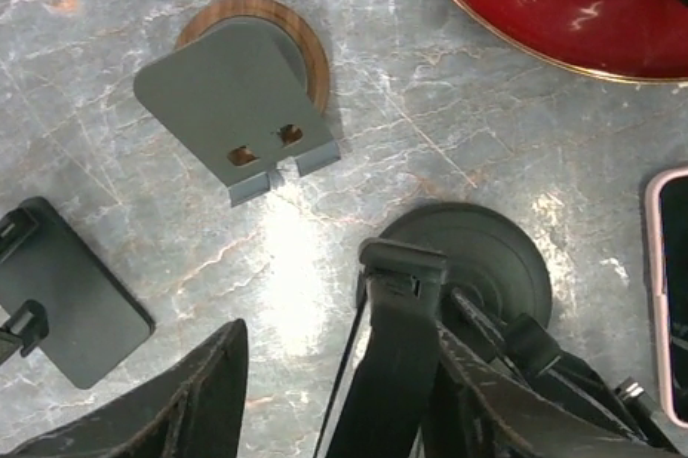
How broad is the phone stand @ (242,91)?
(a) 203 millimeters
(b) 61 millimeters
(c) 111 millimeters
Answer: c
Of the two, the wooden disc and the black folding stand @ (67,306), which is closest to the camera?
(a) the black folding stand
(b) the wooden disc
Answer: b
